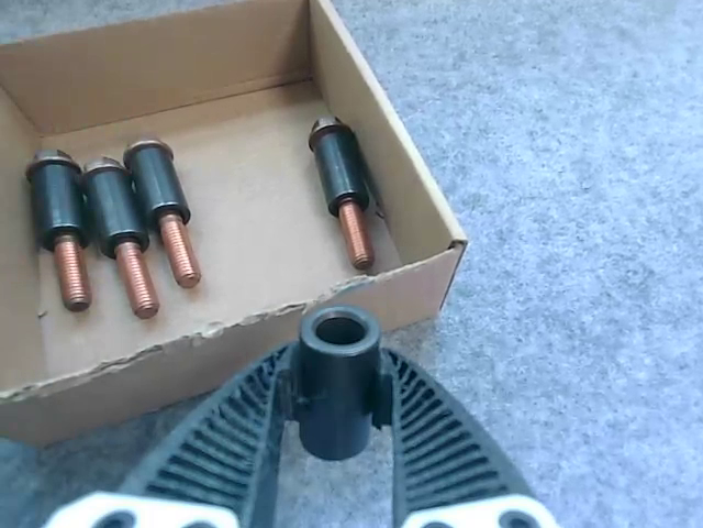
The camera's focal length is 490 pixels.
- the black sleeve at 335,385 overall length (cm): 4
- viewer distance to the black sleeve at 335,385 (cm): 11
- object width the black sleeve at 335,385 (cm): 2
